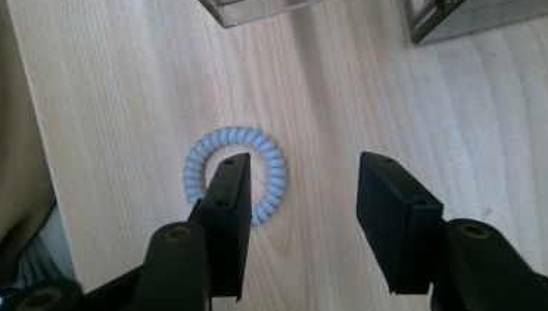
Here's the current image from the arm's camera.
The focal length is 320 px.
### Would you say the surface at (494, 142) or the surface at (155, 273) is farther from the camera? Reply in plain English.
Given the surface at (494, 142) and the surface at (155, 273), the farther one from the lens is the surface at (494, 142).

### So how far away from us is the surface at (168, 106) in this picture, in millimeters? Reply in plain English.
In this image, the depth of the surface at (168, 106) is roughly 168 millimeters.

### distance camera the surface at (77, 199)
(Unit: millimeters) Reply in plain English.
In this image, the depth of the surface at (77, 199) is roughly 175 millimeters.

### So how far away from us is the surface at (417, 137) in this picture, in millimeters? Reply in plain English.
Looking through the camera, the surface at (417, 137) is about 157 millimeters away.

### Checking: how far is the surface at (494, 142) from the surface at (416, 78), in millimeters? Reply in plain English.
The distance from the surface at (494, 142) to the surface at (416, 78) is 49 millimeters.

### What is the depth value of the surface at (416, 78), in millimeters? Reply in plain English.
The camera is separated from the surface at (416, 78) by 155 millimeters.

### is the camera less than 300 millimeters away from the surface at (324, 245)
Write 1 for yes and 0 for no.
1

